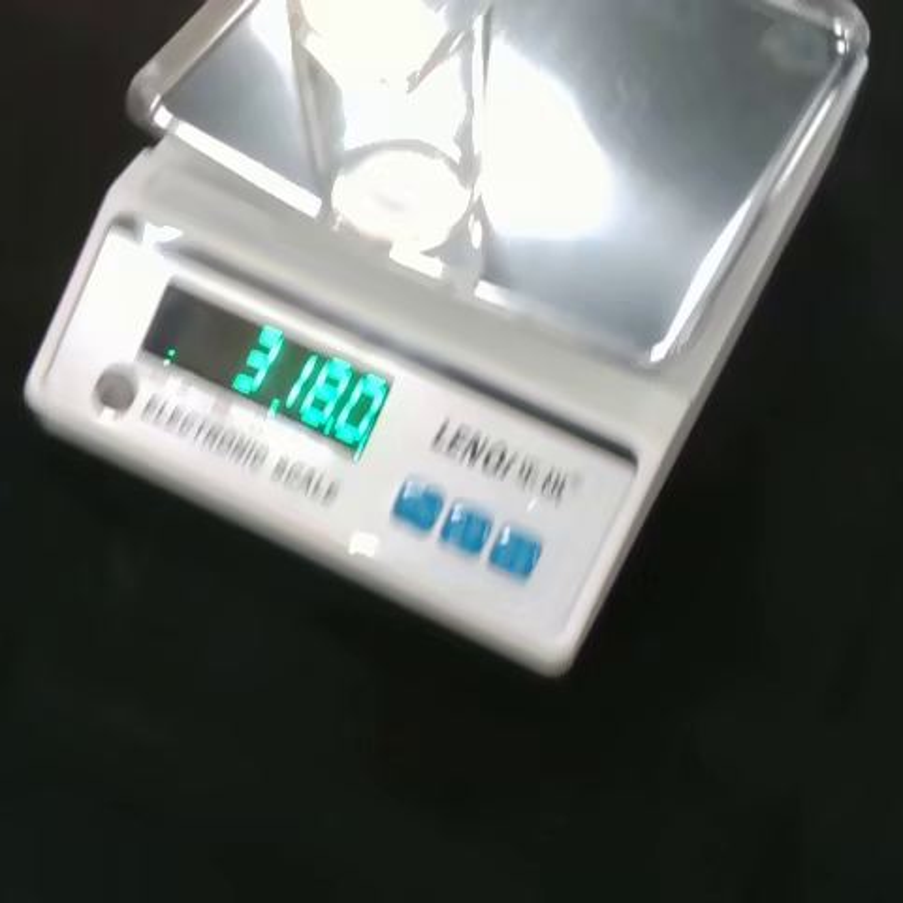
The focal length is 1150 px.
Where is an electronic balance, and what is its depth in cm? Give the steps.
Pixel: (446, 322)
Opposite edges: (145, 64), (726, 352)
Size in the image = √((726 - 145)² + (352 - 64)²) = 648 px
True size ≈ 19.3 cm
Depth = focal length · true size / size in the image = 1150 · 19.3 / 648 = 34.3 cm
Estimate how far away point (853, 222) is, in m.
0.437
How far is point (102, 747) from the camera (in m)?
0.333
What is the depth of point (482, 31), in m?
0.365
